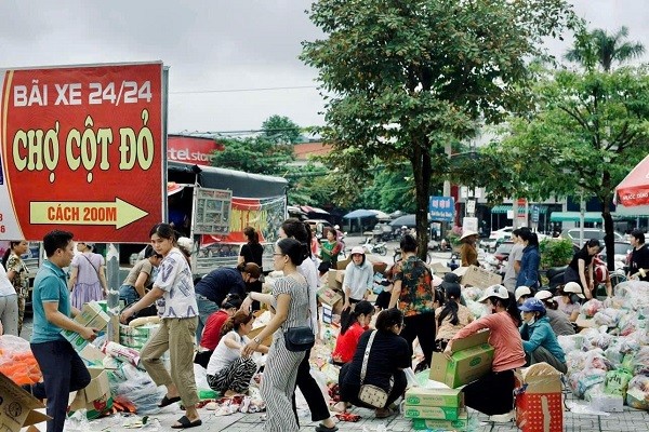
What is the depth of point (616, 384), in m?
9.25
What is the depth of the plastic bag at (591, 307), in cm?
1296.1
